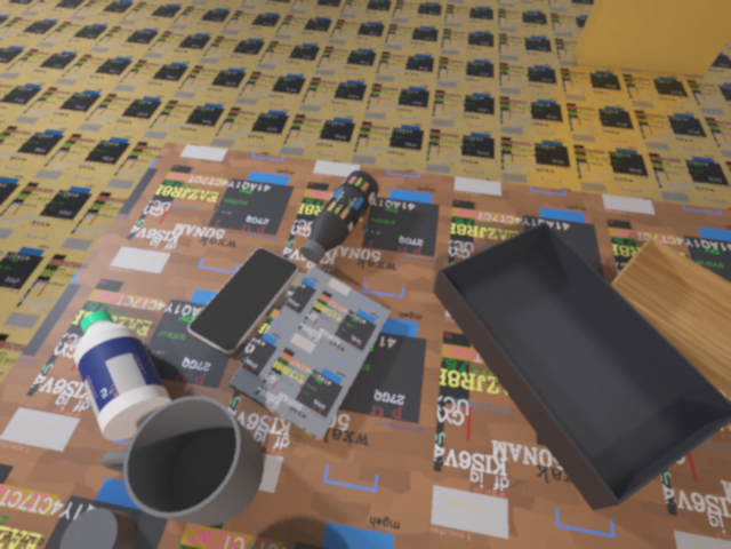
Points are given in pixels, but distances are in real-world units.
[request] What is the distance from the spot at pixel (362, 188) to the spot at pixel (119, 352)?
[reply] 34.9 centimeters.
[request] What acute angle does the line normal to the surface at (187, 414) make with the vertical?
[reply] 90°.
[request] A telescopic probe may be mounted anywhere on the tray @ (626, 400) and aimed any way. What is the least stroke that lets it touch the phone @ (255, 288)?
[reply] 17.6 centimeters.
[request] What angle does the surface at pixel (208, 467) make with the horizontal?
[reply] 0°.
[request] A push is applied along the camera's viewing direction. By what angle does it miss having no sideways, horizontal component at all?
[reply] 34°.
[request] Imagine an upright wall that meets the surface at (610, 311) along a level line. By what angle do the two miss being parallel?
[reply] 0°.
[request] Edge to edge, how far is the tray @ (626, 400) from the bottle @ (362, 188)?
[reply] 13.2 centimeters.
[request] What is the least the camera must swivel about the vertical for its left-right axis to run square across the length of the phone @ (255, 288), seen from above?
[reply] 29°.
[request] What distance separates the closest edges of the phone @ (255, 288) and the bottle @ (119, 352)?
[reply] 4.9 centimeters.
